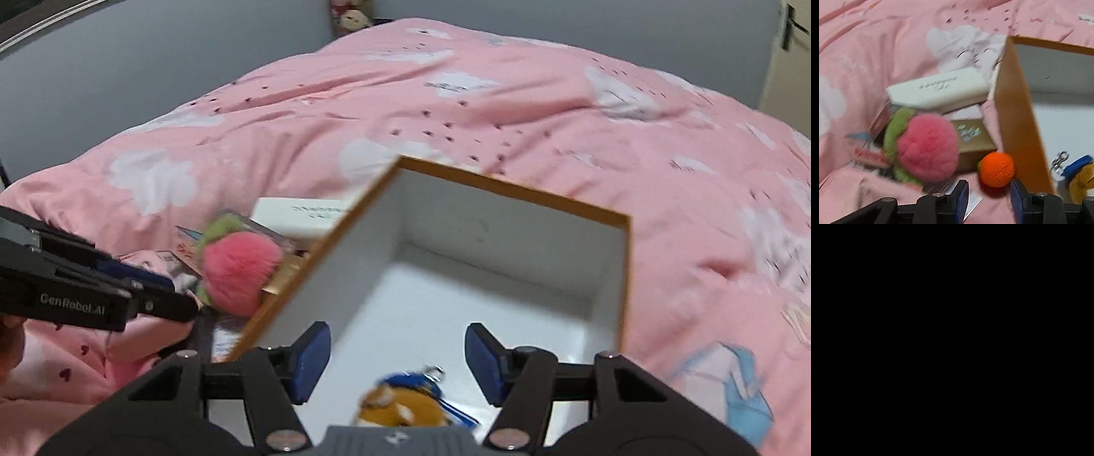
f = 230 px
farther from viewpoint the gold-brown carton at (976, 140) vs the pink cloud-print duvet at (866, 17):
The pink cloud-print duvet.
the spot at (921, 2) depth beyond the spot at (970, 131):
256mm.
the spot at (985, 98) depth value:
379mm.
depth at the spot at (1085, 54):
327mm.
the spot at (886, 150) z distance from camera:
247mm.
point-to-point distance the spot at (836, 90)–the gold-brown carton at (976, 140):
191mm.
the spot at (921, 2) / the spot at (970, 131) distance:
418mm.
